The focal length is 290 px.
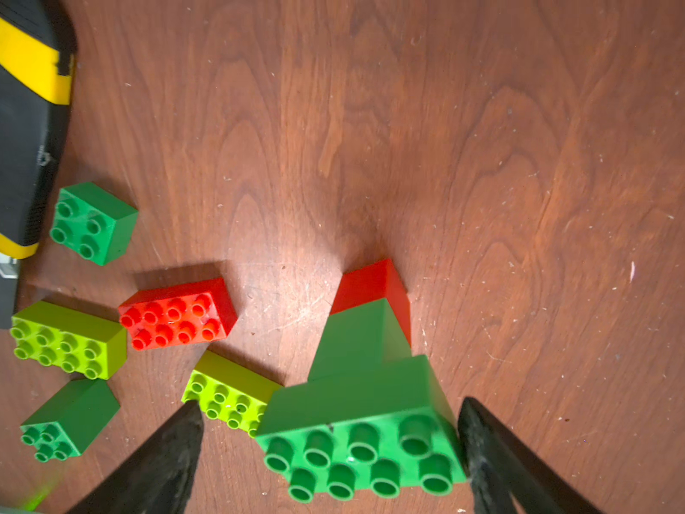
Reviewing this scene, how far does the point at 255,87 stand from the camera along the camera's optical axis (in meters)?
0.143

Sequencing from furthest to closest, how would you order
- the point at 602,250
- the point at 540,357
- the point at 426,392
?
the point at 540,357 > the point at 602,250 > the point at 426,392

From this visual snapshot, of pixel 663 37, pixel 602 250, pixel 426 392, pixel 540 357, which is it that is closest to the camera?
pixel 426 392

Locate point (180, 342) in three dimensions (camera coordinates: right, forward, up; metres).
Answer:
(-0.099, 0.172, -0.048)

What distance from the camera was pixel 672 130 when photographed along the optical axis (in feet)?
0.494

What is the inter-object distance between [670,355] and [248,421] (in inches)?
11.23

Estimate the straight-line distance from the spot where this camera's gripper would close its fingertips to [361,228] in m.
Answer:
0.099

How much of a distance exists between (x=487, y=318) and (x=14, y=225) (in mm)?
289

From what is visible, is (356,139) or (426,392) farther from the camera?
(356,139)

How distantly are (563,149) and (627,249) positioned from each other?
72 mm

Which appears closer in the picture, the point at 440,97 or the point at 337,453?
the point at 337,453

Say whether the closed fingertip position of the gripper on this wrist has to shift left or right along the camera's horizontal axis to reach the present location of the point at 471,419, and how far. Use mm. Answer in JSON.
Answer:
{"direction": "right", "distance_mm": 41}

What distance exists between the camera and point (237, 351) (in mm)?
203

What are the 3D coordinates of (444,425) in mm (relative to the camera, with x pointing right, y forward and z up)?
(27, 80, -42)

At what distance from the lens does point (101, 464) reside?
25.0 centimetres

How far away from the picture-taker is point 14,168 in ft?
0.479

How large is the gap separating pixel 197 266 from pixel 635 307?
0.275 metres

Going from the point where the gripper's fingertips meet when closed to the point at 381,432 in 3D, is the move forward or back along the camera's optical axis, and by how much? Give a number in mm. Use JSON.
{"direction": "back", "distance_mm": 17}

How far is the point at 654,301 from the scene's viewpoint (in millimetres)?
185

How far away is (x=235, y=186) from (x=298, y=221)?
0.129ft

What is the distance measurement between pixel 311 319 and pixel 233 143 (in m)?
0.110

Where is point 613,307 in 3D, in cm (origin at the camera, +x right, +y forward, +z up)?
(16.9, 18.7, -2.9)

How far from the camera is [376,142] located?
152mm

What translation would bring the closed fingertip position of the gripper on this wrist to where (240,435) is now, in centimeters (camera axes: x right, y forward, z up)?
(-8.0, 13.7, -8.6)

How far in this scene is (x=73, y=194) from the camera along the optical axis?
5.79 inches

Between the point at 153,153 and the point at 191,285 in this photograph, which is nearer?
the point at 153,153

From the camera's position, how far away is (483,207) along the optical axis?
0.165 metres
